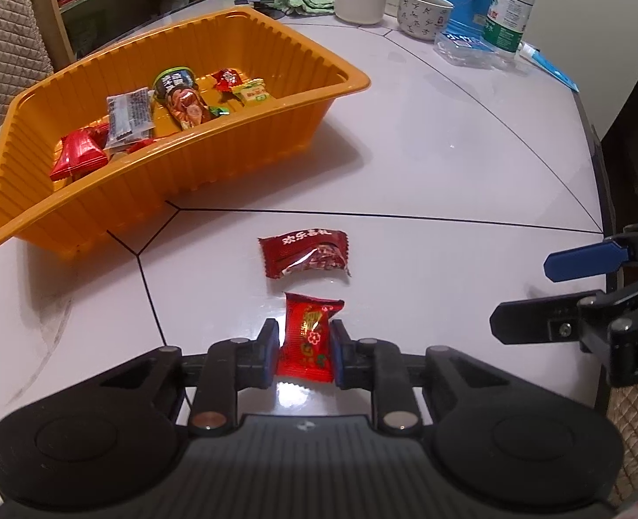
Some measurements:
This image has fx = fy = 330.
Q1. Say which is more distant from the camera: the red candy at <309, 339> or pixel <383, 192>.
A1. Pixel <383, 192> is farther.

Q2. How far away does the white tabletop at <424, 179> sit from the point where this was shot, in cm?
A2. About 24.8 centimeters from the camera.

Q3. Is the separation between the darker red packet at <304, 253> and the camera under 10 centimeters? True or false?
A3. False

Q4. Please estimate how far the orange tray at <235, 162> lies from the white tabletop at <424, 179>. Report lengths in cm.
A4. They're about 14.6 centimeters apart.

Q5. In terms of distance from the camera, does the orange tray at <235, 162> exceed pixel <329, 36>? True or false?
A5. False

